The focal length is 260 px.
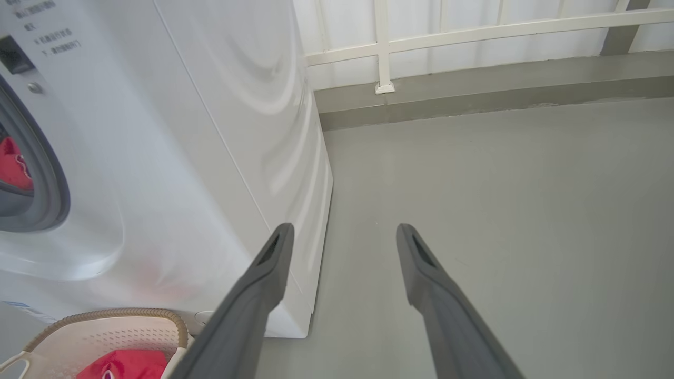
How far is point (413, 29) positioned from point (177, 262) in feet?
3.325

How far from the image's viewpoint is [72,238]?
0.309m

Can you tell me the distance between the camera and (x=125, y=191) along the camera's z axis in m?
0.214

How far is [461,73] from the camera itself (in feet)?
3.345

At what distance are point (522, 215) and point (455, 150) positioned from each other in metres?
0.275

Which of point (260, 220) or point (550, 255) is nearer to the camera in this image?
point (260, 220)

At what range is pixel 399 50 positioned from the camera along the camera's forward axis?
0.900 m

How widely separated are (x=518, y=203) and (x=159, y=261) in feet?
2.211

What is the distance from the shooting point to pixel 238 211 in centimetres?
25.1

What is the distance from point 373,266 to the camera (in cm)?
52.4

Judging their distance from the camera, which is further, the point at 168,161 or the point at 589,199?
the point at 589,199

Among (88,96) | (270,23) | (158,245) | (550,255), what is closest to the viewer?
(88,96)

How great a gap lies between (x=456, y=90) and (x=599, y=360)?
83.5 cm

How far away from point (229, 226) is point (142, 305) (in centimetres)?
27.1

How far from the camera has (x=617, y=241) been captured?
461 mm

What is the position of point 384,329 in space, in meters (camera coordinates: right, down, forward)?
(0.080, 0.237, 0.429)

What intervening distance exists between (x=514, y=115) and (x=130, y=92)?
3.311ft

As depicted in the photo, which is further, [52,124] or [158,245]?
[158,245]

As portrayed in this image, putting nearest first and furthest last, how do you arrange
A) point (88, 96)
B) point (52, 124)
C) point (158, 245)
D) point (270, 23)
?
point (88, 96), point (52, 124), point (158, 245), point (270, 23)

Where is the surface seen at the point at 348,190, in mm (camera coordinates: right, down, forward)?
(32, 9, 713)

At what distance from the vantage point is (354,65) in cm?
101.3

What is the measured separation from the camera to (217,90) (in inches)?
9.05

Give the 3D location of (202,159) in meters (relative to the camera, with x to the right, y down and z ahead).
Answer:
(-0.108, -0.023, 0.206)
